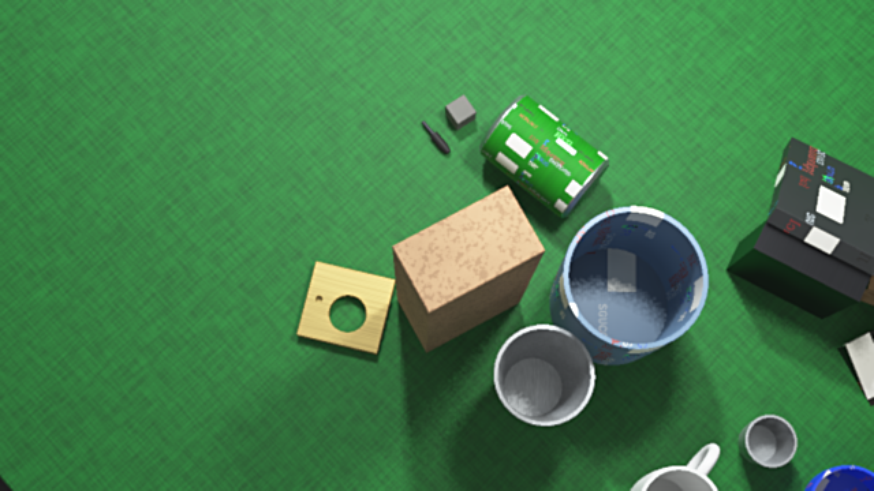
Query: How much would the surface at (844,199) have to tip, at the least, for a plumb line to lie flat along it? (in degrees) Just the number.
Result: 47
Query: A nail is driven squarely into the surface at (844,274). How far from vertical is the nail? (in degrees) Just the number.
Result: 0
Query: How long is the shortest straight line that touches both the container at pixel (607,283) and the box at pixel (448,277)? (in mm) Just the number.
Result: 26
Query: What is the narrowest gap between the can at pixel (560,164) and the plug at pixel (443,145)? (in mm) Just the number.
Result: 34
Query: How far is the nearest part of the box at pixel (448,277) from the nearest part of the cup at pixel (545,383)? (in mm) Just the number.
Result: 35
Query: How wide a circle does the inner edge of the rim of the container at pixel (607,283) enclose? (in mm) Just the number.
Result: 118
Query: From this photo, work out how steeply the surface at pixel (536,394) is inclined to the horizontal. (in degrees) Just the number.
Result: 0
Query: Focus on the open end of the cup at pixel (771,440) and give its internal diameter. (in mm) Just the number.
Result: 44
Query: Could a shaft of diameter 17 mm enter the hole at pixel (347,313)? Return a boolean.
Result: True
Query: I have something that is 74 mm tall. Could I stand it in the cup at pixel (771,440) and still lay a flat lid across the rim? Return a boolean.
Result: False
